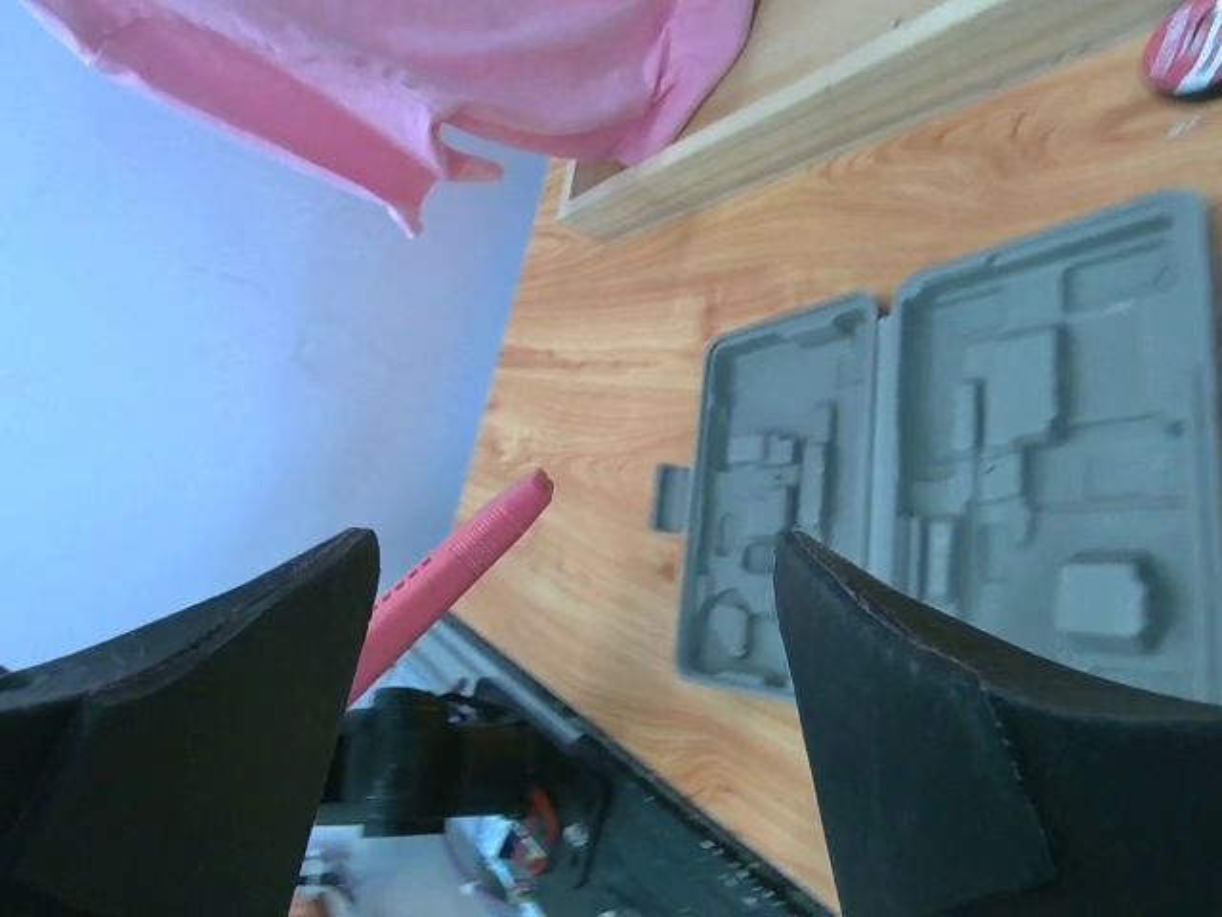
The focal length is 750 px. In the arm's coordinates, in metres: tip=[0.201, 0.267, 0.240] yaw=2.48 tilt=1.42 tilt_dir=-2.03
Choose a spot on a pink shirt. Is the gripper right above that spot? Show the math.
Pink shirt: pixel (350, 85)
Going straight down, the gripper lands at: (1081, 667)
Error right in the image ≈ -0.198 m
Error up in the image ≈ 0.325 m
Image right, in the arm's axes = (cos(yaw), sin(yaw)) = (cos(2.48), sin(2.48)) = (-0.789, 0.614)
Image up, in the arm's axes = (-sin(yaw), cos(yaw)) = (-0.614, -0.789)
Move = error right · image right + error up · image up = -0.198 · (-0.789, 0.614) + 0.325 · (-0.614, -0.789) = (-0.043, -0.378) m
Target = tip + move = (0.201, 0.267) + (-0.043, -0.378) = (0.158, -0.111) m
Distance to move = √((-0.043)² + (-0.378)²) = 0.380 m
Lined up (within 0.02 m)? 0.380 ≥ 0.02, so no
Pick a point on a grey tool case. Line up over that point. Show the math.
Grey tool case: pixel (999, 444)
Going straight down, the gripper lands at: (1081, 667)
Error right in the image ≈ 0.001 m
Error up in the image ≈ 0.085 m
Image right, in the arm's axes = (cos(yaw), sin(yaw)) = (cos(2.48), sin(2.48)) = (-0.789, 0.614)
Image up, in the arm's axes = (-sin(yaw), cos(yaw)) = (-0.614, -0.789)
Move = error right · image right + error up · image up = 0.001 · (-0.789, 0.614) + 0.085 · (-0.614, -0.789) = (-0.053, -0.066) m
Target = tip + move = (0.201, 0.267) + (-0.053, -0.066) = (0.148, 0.201) m
Distance to move = √((-0.053)² + (-0.066)²) = 0.085 m
Lined up already (within 0.02 m)? 0.085 ≥ 0.02, so no
